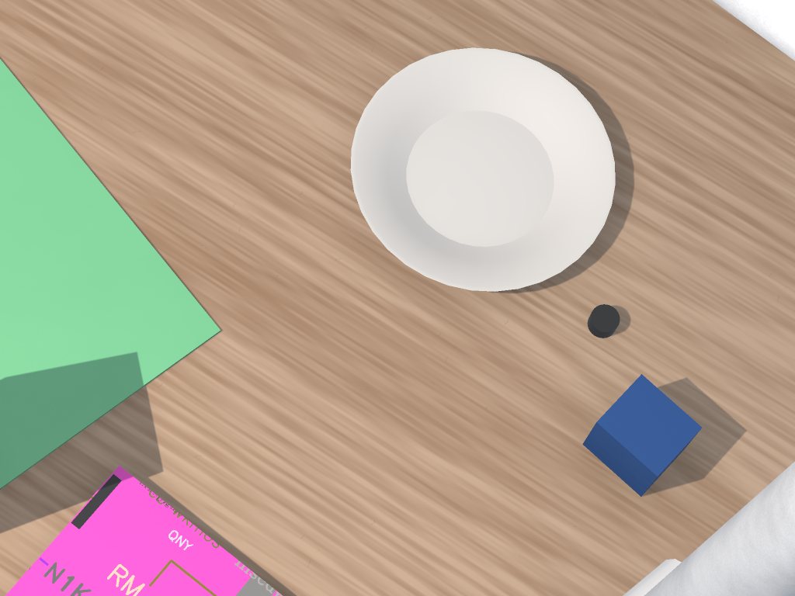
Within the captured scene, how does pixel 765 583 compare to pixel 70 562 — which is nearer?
pixel 765 583

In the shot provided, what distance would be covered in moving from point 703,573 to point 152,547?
0.403 metres

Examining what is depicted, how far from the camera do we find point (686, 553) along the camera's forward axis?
46.45 inches

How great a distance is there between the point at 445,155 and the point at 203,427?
0.795 feet

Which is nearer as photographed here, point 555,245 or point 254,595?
point 254,595

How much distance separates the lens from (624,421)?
45.48 inches

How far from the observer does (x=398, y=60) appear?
1282 millimetres

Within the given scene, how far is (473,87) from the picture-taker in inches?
49.92

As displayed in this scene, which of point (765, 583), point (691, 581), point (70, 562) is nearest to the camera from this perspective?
point (765, 583)

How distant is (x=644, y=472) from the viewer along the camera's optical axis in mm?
1155

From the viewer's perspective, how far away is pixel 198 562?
3.735 ft

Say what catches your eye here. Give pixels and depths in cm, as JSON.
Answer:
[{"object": "block", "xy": [641, 434], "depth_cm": 115.3}]

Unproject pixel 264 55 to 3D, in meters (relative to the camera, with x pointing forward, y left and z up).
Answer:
(1.275, 0.089, 0.162)

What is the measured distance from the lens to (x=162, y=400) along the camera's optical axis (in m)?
1.186

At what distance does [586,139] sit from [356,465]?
0.267 metres

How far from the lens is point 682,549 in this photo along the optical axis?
118.0cm

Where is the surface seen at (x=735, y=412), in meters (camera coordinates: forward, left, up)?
(1.215, -0.215, -0.073)

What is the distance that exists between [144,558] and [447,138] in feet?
1.124
